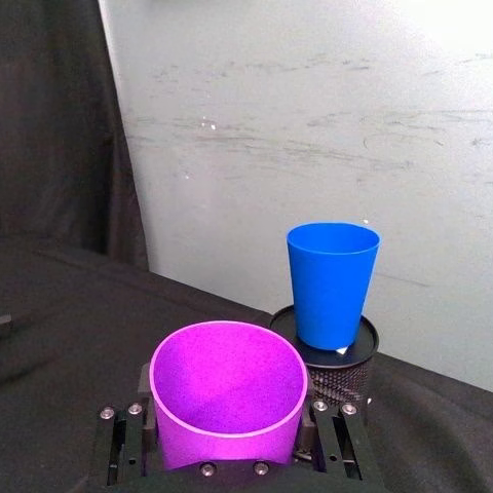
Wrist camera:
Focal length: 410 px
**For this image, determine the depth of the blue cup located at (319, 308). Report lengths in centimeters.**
28.2

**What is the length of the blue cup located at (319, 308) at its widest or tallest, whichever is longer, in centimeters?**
9.6

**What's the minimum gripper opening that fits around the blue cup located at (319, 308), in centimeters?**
5.1

